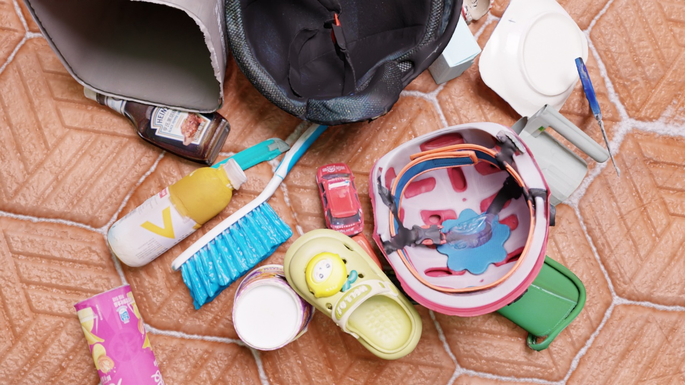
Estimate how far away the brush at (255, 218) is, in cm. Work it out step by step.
Edges: (181, 271), (326, 127)
Real span across the view ≈ 27.7 cm
Span in pixels = sqrt((326 - 181)^2 + (271 - 127)^2) = 204 px
Focal length ≈ 490 px
Distance = focal length * real span / span in pixels = 490 * 27.7 / 204 = 66.5 cm
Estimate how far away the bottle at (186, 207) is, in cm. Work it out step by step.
Edges: (114, 254), (240, 167)
Real span across the view ≈ 20.1 cm
Span in pixels = sqrt((240 - 114)^2 + (254 - 167)^2) = 153 px
Distance = focal length * real span / span in pixels = 490 * 20.1 / 153 = 64.4 cm
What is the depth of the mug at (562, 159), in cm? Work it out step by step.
Edges: (520, 118), (581, 182)
Real span across the view ≈ 11.8 cm
Span in pixels = sqrt((581 - 520)^2 + (182 - 118)^2) = 88 px
Distance = focal length * real span / span in pixels = 490 * 11.8 / 88 = 65.7 cm
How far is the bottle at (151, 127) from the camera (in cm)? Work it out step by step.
Edges: (84, 94), (229, 130)
Real span across the view ≈ 20.5 cm
Span in pixels = sqrt((229 - 84)^2 + (130 - 94)^2) = 149 px
Distance = focal length * real span / span in pixels = 490 * 20.5 / 149 = 67.4 cm
